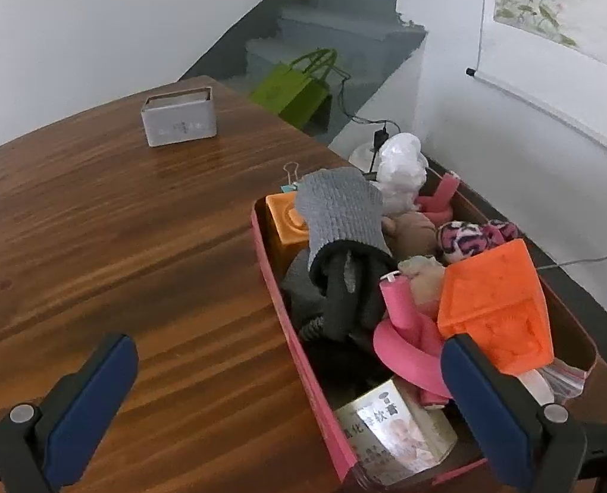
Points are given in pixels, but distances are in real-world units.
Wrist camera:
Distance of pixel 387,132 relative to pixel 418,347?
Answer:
about 120.8cm
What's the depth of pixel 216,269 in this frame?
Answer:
about 32.4cm
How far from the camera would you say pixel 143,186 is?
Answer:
about 43.2cm
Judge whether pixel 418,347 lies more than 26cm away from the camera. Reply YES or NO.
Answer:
NO
